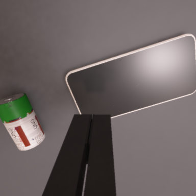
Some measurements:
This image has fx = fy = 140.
[request] How far is the phone at column 136, row 78 from me, looking through this camera (cm)? Roughly is fine.
[reply] ~16 centimetres
[request] Guess how far the battery at column 20, row 121 is from the lens. I need it in cm. Roughly is fine.
[reply] ~15 centimetres
[request] Please compute the straight-line distance between the phone at column 136, row 78 and point column 81, row 83. I need it in cm. Roughly is fine.
[reply] ~7 centimetres
[request] The battery at column 20, row 121 and point column 144, row 53: distance (cm)? Roughly is fine.
[reply] ~15 centimetres
